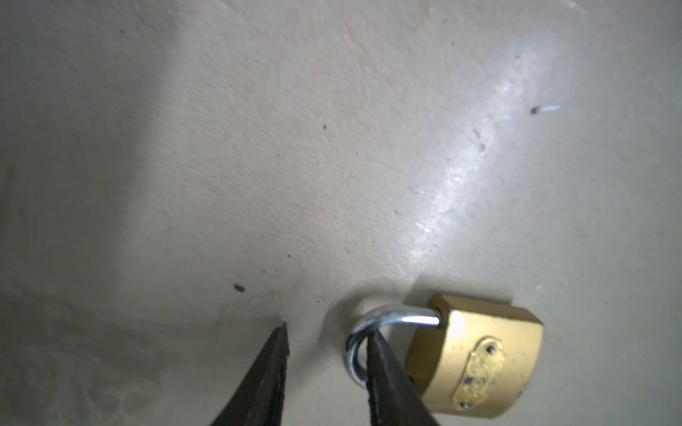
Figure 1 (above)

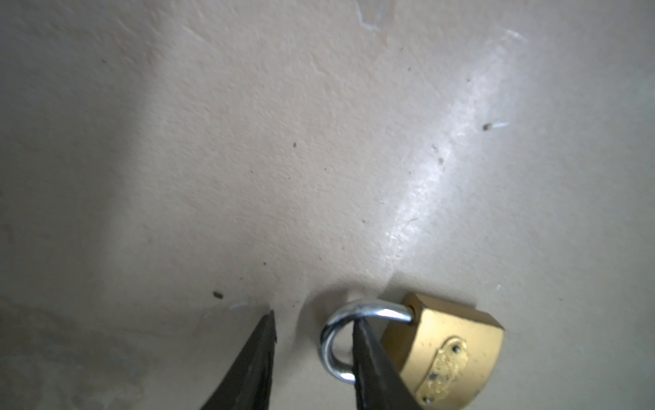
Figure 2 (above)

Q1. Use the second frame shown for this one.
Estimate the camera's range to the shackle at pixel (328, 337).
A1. Depth: 9.1 cm.

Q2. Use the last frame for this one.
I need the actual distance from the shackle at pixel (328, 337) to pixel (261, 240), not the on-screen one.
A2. Looks like 4.5 cm.

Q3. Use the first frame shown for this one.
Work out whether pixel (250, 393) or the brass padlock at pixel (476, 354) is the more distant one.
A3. The more distant is the brass padlock at pixel (476, 354).

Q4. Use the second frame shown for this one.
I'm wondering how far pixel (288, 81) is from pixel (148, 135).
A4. Best guess: 4.8 cm.

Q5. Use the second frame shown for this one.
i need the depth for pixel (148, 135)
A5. Roughly 7.5 cm.

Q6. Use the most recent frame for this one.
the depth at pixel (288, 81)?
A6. I'd estimate 7.3 cm.

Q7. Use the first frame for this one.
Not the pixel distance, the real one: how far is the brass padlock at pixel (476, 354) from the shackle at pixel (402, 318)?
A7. My estimate is 3.0 cm.

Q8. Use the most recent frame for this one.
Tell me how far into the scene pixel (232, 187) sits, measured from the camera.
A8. Roughly 8.2 cm.

